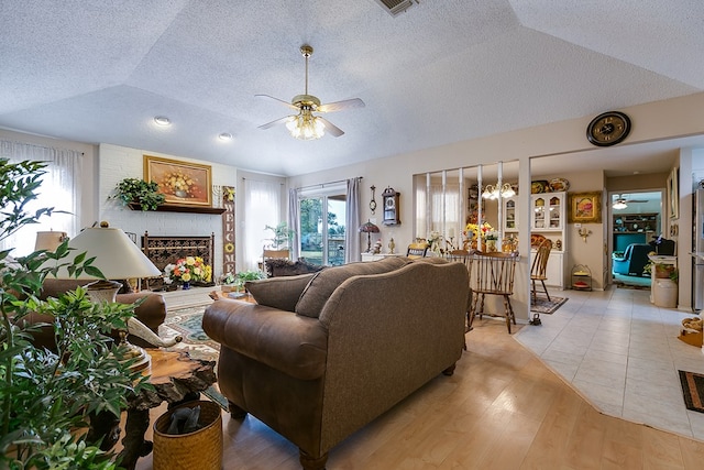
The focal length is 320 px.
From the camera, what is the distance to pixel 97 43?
3010 mm

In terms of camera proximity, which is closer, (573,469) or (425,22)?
(573,469)

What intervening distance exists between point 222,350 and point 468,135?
4.23 m

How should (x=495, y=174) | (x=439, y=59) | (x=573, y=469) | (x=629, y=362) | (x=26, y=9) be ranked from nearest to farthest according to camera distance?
1. (x=573, y=469)
2. (x=26, y=9)
3. (x=629, y=362)
4. (x=439, y=59)
5. (x=495, y=174)

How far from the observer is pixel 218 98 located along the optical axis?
4.52 m

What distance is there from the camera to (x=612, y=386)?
247 centimetres

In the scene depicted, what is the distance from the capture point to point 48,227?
14.9ft

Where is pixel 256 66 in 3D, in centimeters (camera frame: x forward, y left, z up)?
(374, 111, 196)

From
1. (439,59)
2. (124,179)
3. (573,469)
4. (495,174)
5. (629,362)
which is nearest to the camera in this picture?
(573,469)

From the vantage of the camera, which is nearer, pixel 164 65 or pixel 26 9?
pixel 26 9

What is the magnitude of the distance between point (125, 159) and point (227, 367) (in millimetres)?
4860

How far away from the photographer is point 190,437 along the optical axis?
4.63 ft

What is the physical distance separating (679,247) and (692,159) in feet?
4.44

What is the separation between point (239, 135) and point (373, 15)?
11.7ft

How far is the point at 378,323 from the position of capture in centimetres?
179

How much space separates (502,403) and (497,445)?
1.63ft

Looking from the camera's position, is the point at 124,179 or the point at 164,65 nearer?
the point at 164,65

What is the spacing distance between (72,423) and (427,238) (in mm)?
5038

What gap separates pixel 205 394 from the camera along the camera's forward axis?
231 centimetres

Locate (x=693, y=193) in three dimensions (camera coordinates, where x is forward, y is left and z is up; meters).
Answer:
(4.84, -5.15, 0.63)

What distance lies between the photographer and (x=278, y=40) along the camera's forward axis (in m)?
3.29

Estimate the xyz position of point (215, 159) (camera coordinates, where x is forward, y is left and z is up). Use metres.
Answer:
(6.20, 2.64, 1.46)

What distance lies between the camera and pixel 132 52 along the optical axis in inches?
132
